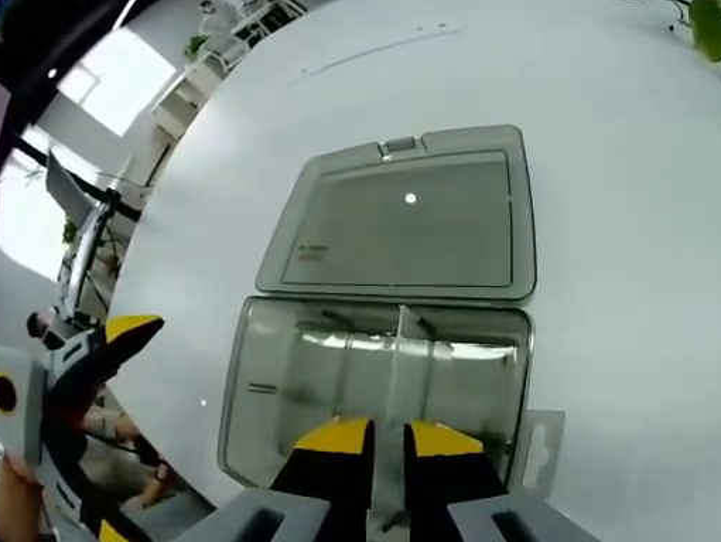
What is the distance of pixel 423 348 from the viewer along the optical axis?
0.494 ft

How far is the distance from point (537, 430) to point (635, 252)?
120 millimetres

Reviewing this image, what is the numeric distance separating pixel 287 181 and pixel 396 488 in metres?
0.274

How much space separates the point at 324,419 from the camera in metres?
0.170

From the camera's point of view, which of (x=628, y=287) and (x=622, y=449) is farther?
(x=628, y=287)

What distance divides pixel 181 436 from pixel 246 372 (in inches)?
6.84

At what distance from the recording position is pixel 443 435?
0.295 feet

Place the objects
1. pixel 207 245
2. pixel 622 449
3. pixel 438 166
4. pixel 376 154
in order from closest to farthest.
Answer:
pixel 622 449 → pixel 438 166 → pixel 376 154 → pixel 207 245

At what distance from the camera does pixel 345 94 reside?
0.311 m

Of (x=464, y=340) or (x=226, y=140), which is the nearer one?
(x=464, y=340)

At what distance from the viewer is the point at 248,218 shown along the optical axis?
0.297 m

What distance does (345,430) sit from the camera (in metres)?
0.096

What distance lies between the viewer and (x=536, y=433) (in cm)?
8.2

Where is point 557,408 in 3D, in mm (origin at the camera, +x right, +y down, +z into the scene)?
(96, 67, 112)

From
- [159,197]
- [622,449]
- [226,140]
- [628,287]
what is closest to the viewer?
[622,449]

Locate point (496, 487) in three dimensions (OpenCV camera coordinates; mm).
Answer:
(35, 57, 58)

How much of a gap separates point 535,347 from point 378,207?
0.122 meters

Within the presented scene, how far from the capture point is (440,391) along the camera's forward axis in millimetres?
144

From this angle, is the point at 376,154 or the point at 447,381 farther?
the point at 376,154

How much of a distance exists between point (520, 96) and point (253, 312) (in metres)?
0.261

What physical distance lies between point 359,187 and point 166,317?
30.2cm

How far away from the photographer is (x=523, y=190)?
133mm

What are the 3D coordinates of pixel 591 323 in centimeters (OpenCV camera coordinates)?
(11.8, 2.5, 11.8)
